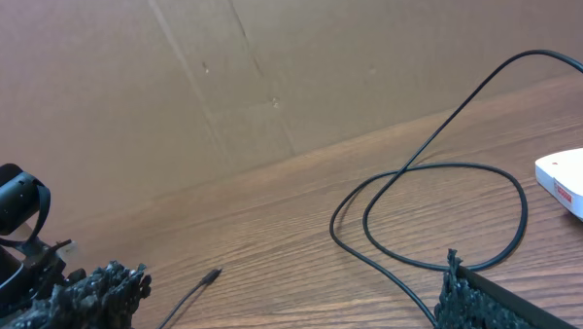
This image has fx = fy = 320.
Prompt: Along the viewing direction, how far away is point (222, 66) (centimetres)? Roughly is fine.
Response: 60 cm.

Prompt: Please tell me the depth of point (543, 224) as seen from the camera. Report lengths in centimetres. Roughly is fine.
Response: 29 cm, roughly.

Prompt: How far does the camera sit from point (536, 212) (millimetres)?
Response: That's 305 mm.

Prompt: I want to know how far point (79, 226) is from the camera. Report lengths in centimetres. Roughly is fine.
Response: Somewhere near 82 cm.

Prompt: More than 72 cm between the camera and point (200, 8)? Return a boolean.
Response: false

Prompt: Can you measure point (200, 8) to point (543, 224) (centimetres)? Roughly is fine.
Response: Straight line: 58 cm.

